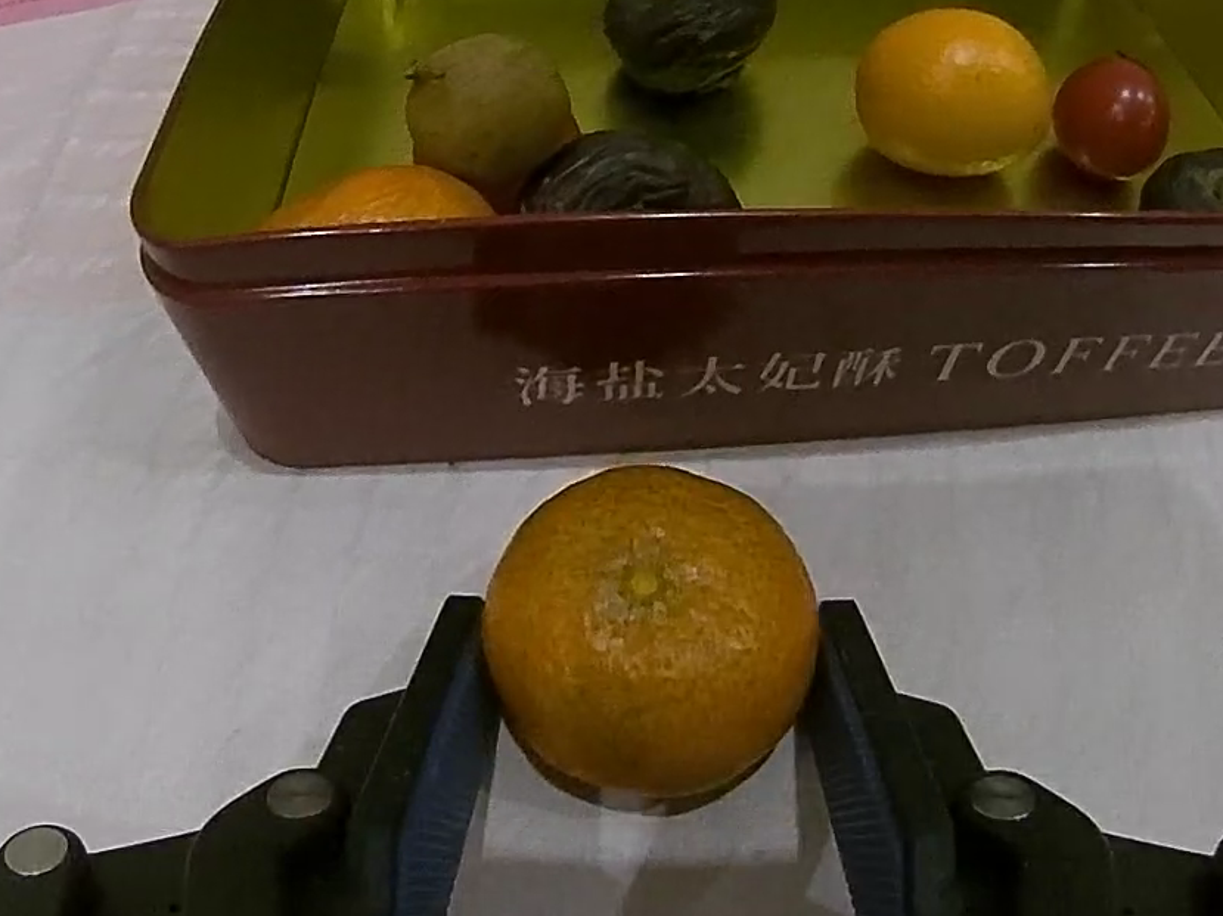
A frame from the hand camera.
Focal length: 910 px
If the small red fruit located at (1113, 103) were pushed straight toward the kiwi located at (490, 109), which way would it move from the camera's view, left or right?
left
To move the small red fruit located at (1113, 103) toward the frame edge it is already nearest, should the wrist yaw right or left?
left
If the large orange located at (654, 629) and the small red fruit located at (1113, 103) swapped places, would the large orange located at (654, 629) look bigger to the camera afterward?
no
If a horizontal line sweeps down the photo from its top edge, which would it touch first, the large orange located at (654, 629) or the kiwi?
the kiwi
If pixel rows were numbered from the bottom of the photo upward, which of the kiwi or the large orange located at (654, 629) would sit on a lower-numbered row?
the large orange
